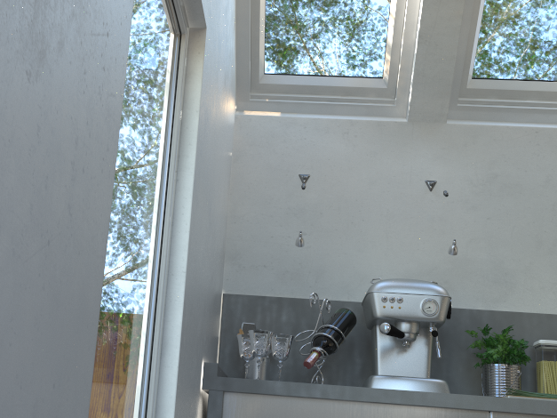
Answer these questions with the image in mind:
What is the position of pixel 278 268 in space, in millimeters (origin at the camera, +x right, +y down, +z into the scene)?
(-4, 270, 3539)

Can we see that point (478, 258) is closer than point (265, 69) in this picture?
Yes

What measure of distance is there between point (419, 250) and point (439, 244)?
0.09 m

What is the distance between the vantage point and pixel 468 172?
3671mm

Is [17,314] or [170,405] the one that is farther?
[170,405]

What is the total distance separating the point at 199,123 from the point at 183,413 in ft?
3.03

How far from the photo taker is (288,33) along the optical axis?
3754 millimetres

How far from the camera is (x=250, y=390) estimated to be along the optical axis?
2.81 metres

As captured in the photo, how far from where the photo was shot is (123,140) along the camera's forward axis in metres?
1.77

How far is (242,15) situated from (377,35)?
645 millimetres

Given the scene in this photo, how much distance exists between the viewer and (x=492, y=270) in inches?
139

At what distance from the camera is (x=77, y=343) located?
1.18 meters

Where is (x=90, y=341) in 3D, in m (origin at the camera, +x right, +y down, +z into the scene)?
(-0.31, 0.22, 1.25)

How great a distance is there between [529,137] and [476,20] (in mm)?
588

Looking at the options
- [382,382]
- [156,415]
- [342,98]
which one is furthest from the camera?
[342,98]

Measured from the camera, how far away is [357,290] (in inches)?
138

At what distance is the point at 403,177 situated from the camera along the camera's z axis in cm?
367

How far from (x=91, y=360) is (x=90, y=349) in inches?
0.9

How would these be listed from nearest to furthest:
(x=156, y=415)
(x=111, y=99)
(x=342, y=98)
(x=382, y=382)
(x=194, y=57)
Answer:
(x=111, y=99) < (x=156, y=415) < (x=194, y=57) < (x=382, y=382) < (x=342, y=98)

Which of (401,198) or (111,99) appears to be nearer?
(111,99)

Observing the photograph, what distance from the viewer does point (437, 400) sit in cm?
280

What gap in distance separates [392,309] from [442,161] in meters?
0.91

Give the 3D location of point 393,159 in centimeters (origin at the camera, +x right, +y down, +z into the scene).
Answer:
(53, -23, 369)
